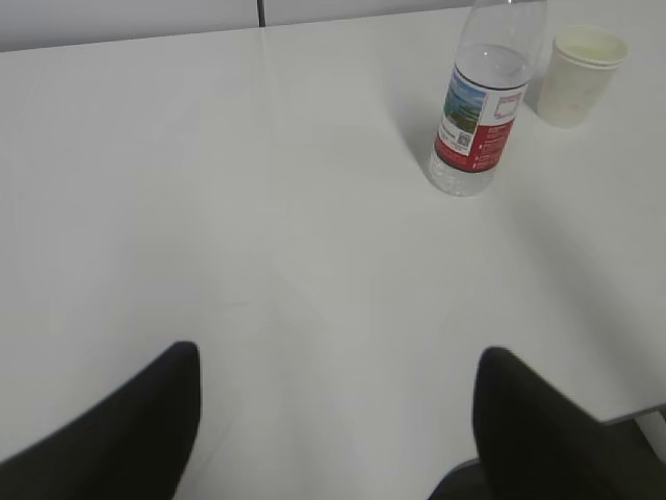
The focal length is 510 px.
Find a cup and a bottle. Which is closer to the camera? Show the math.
Cup: at (588, 54), depth ≈ 51.7 cm
Bottle: at (497, 52), depth ≈ 37.7 cm
Depths: 37.7 < 51.7
Closer: bottle
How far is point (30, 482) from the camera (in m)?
0.067
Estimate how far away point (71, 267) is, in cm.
41.4
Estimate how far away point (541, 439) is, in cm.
8.8
